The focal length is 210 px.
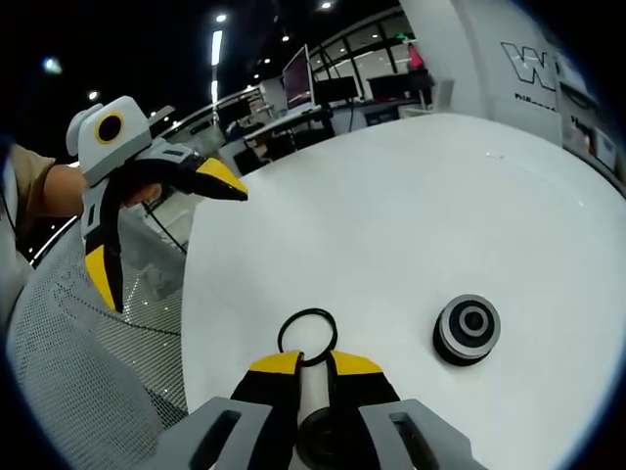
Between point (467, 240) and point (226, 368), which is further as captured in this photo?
point (467, 240)

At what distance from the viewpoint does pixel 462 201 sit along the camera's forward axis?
19.4 centimetres

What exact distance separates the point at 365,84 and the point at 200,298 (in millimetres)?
3869

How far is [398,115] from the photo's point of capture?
1.58m

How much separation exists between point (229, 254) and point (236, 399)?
208mm

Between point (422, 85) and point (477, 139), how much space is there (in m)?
1.80

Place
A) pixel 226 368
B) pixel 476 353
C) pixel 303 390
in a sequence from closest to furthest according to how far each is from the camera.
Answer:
pixel 476 353, pixel 303 390, pixel 226 368

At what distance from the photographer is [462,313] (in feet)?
0.30

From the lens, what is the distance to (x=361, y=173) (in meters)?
0.31

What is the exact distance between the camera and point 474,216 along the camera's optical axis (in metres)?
0.17

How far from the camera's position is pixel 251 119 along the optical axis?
3143 millimetres

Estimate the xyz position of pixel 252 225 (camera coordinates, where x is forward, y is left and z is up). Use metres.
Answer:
(0.285, 0.089, 0.033)

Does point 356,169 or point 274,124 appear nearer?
point 356,169

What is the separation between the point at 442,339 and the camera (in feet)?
0.30

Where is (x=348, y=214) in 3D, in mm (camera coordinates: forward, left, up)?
(235, -39, 39)

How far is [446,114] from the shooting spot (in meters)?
0.66

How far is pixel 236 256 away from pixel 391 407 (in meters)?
0.23

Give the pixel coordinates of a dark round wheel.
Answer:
(323,444)
